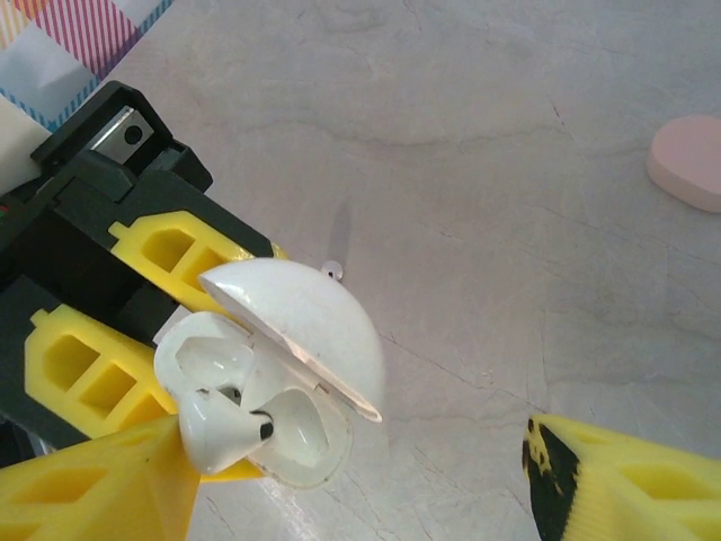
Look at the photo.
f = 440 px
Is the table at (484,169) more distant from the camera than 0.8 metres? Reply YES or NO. NO
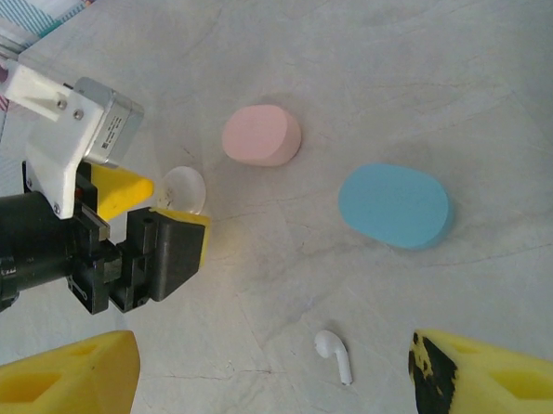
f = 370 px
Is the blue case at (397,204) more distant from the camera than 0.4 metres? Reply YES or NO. NO
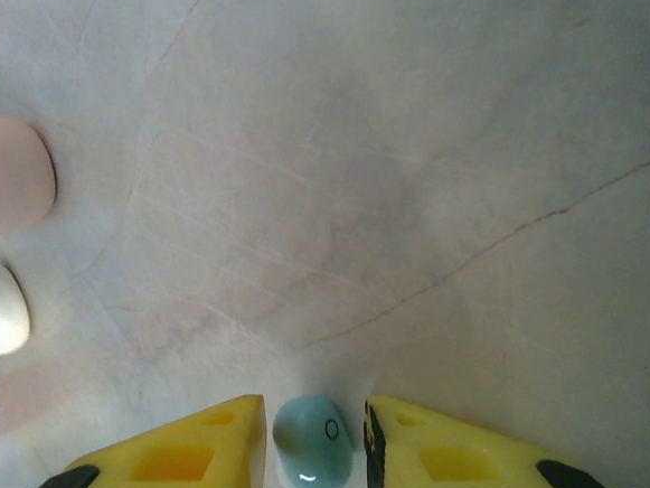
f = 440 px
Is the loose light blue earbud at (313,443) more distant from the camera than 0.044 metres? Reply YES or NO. YES
